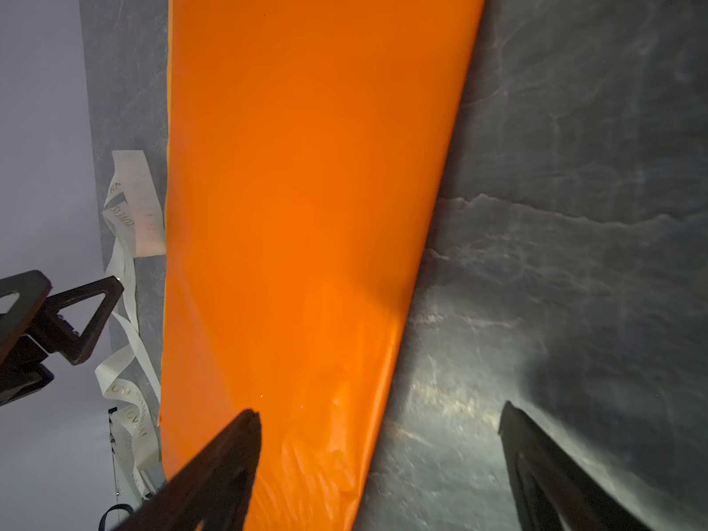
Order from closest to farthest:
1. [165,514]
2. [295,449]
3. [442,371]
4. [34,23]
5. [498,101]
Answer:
[165,514], [498,101], [442,371], [295,449], [34,23]

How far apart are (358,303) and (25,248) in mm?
615

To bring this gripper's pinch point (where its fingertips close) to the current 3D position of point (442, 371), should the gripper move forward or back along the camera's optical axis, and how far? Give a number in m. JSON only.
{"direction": "forward", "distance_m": 0.023}

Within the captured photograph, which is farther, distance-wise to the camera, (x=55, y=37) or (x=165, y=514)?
(x=55, y=37)

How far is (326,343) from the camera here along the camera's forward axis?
0.158 m

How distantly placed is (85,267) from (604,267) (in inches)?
27.64

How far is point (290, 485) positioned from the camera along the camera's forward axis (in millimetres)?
191

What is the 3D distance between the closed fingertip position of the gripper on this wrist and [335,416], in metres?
0.070

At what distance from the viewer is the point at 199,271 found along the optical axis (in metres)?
0.261

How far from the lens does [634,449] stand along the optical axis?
0.081 meters

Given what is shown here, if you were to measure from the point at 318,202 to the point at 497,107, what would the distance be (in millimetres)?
88

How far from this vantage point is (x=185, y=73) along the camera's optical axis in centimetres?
24.6

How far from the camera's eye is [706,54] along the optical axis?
62mm

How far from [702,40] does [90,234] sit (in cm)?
71.3

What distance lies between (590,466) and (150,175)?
39.7 cm

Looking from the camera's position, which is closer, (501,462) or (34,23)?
(501,462)

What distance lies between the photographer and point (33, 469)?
56.8 cm

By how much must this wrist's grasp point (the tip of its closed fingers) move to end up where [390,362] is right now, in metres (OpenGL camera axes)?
(0.009, 0.008, -0.037)

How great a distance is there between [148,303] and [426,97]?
1.325 ft

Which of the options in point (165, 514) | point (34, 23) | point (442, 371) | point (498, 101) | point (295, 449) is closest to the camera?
point (165, 514)

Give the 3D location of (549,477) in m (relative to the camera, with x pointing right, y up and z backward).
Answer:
(0.046, -0.047, -0.067)

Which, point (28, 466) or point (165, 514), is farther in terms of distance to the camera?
point (28, 466)

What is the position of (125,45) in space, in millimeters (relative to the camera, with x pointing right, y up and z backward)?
(-249, 226, -343)

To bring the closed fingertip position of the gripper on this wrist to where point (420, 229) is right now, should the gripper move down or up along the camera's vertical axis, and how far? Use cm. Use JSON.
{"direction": "up", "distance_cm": 6.1}

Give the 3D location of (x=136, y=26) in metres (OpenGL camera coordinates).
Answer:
(-0.217, 0.226, -0.314)

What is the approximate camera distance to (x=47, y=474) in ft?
1.906

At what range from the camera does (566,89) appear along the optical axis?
0.266ft
